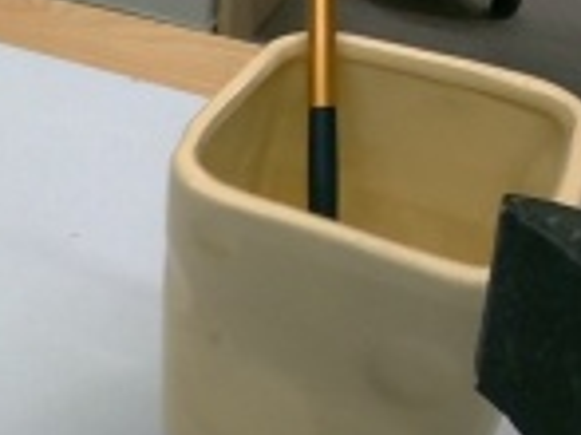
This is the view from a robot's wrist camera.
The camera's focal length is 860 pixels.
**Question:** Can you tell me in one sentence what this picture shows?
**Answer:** A cream, rounded-square cup holds a thin gold-and-black stick, with a dark gripper finger at the right edge.

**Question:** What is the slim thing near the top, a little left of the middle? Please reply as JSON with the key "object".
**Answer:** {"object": "thin upright stick, gold above and black below"}

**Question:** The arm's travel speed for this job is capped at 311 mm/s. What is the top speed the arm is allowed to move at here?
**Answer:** The arm may move at up to 311 mm/s.

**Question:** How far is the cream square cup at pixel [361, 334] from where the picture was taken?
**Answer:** about 0.182 metres

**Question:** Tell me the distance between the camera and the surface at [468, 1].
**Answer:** about 1.936 metres

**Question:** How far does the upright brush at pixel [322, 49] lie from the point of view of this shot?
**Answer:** about 0.227 metres

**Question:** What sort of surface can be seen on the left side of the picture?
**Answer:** A white surface with a light wooden edge

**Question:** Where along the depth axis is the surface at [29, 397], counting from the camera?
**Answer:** about 0.262 metres

